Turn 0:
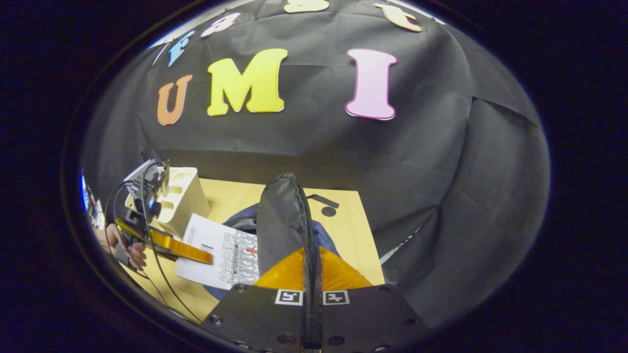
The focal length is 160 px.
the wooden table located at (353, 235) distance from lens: 51.5 cm
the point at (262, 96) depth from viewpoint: 47.2 cm
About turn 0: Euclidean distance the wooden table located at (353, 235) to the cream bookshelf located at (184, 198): 56.6 cm
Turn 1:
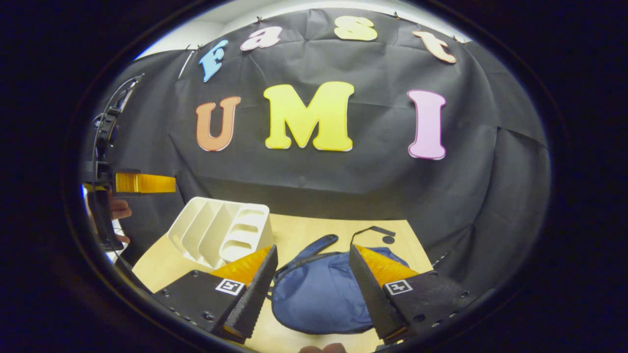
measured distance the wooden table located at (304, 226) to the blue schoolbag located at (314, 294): 40.1 cm
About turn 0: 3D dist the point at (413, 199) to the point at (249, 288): 76.0 cm
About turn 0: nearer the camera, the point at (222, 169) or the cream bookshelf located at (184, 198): the cream bookshelf located at (184, 198)
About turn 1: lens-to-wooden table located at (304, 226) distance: 72.5 cm
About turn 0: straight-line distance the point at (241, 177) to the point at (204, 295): 60.5 cm
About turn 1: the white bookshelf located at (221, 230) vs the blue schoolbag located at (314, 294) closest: the blue schoolbag
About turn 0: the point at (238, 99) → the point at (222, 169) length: 38.8 cm
